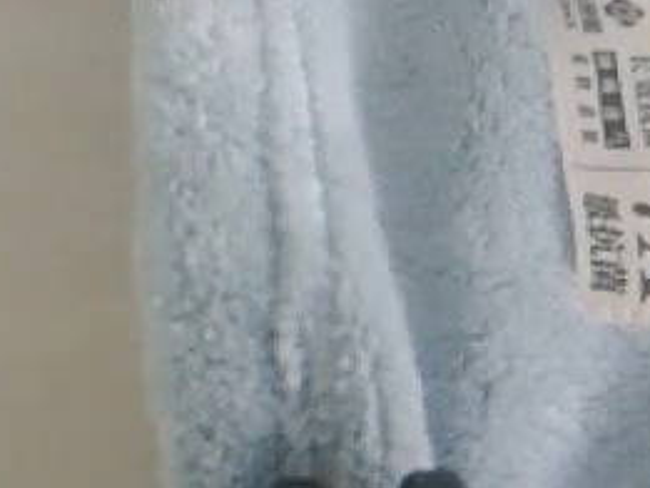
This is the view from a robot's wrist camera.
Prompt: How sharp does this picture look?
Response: It looks soft and somewhat blurry, with little fine detail.

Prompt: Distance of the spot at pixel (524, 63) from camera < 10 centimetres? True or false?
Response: False.

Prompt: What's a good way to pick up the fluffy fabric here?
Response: Pinch a raised fold gently.

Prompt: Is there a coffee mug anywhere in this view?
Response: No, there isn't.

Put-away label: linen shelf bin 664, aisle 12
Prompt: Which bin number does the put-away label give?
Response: The label gives bin 664.

